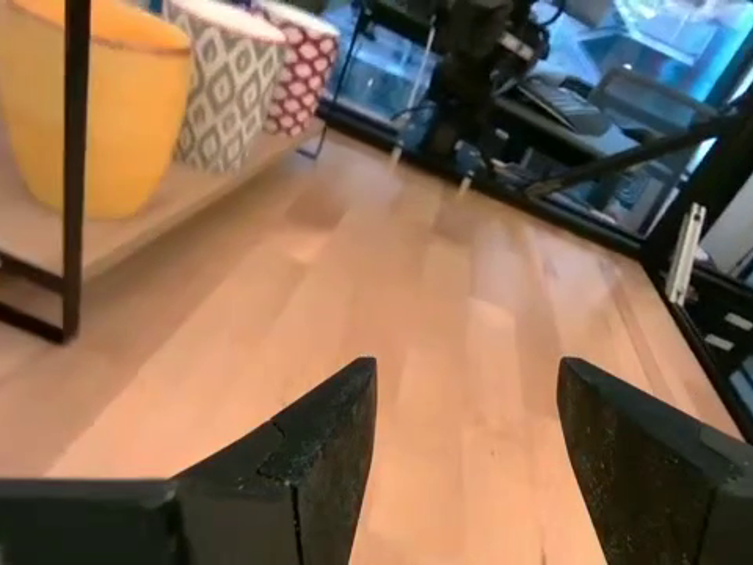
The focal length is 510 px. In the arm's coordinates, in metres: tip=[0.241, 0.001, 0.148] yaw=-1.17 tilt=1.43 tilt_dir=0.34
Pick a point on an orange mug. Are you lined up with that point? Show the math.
Orange mug: at (132, 118)
Spot straight below the gripper: below the image
Offset right in the image ≈ -0.152 m
Offset up in the image ≈ 0.177 m
Image right, in the arm's axes = (cos(yaw), sin(yaw)) = (cos(-1.17), sin(-1.17)) = (0.390, -0.921)
Image up, in the arm's axes = (-sin(yaw), cos(yaw)) = (0.921, 0.390)
Move = offset right × image right + offset up × image up = -0.152 × (0.390, -0.921) + 0.177 × (0.921, 0.390) = (0.104, 0.209) m
New position = tip + move = (0.241, 0.001) + (0.104, 0.209) = (0.345, 0.210) m
Length of the move = √(0.104² + 0.209²) = 0.233 m
Lined up (within 0.02 m)? 0.233 ≥ 0.02, so no
